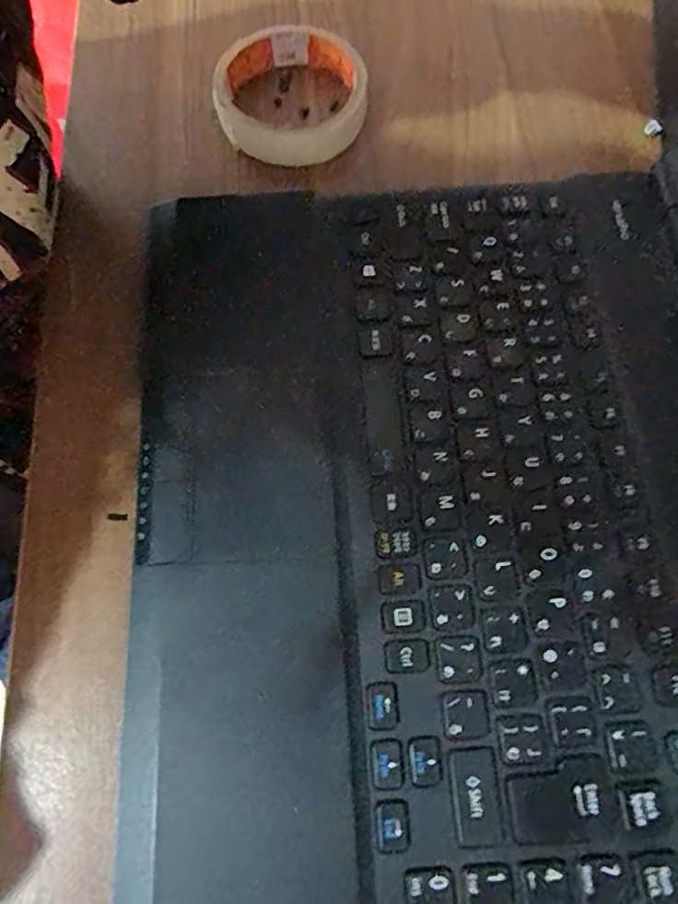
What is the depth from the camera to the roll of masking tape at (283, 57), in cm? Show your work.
Edges: (212, 96), (368, 96)
Real size parallel to the image plane ≈ 9.1 cm
Apparent size = 368 − 212 = 156 px
Focal length ≈ 580 px
Distance = focal length × real size / apparent size = 580 × 9.1 / 156 = 33.8 cm
